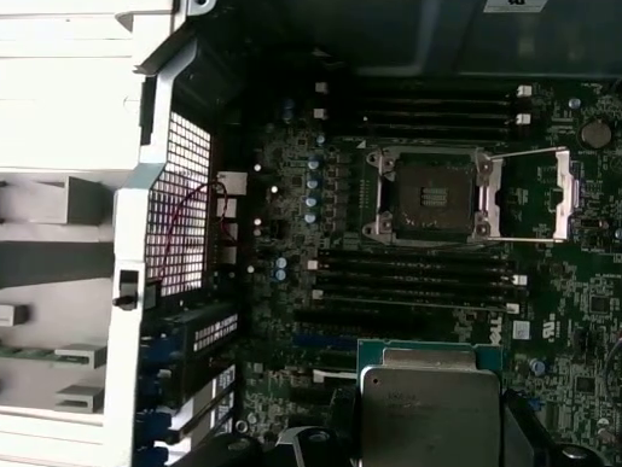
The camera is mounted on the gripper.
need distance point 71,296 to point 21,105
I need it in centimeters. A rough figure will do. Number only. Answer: 17
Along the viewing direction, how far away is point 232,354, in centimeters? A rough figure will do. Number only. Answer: 35
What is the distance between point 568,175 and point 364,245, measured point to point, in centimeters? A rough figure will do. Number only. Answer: 15
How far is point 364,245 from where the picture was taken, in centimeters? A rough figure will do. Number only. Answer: 36
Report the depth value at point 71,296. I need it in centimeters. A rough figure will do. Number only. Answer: 41
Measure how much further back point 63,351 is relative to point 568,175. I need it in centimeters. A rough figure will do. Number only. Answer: 10
